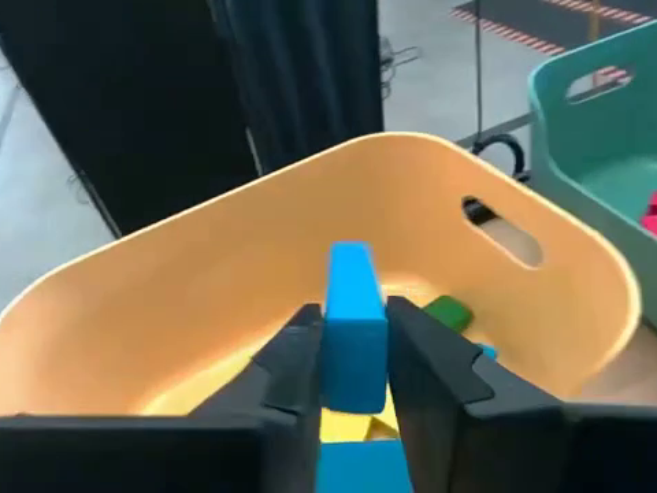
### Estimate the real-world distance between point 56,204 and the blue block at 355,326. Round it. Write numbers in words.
Two hundred thirty-two centimetres

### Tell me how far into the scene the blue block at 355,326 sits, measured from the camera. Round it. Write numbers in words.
Nine centimetres

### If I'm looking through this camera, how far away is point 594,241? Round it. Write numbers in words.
Twenty centimetres

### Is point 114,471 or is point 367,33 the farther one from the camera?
Point 367,33

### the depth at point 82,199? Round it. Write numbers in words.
Two hundred one centimetres

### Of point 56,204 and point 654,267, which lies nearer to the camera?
Point 654,267

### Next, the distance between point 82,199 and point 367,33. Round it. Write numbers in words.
One hundred forty-seven centimetres

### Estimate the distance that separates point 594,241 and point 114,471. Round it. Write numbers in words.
Twenty-one centimetres

